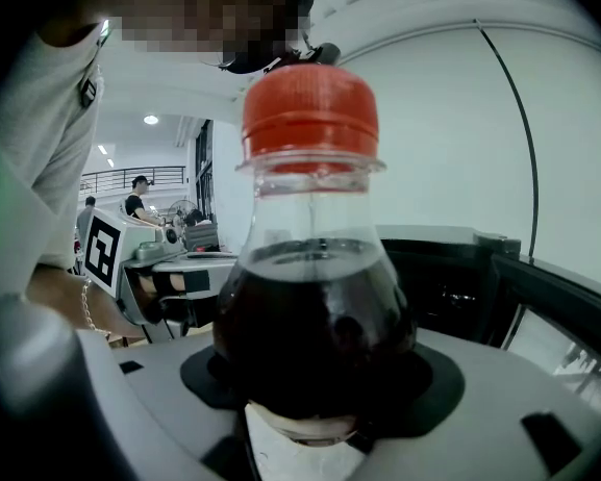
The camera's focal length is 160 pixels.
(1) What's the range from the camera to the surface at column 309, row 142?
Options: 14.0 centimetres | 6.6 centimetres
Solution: 6.6 centimetres
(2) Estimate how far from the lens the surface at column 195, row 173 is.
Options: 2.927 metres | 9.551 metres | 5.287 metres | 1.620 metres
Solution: 5.287 metres
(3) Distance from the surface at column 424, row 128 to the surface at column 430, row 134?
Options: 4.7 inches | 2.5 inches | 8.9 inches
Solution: 2.5 inches
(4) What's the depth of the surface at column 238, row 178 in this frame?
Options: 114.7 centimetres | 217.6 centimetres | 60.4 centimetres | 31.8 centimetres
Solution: 217.6 centimetres
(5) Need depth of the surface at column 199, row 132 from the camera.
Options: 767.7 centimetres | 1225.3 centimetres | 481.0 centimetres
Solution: 481.0 centimetres
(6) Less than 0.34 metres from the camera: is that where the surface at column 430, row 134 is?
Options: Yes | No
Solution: No
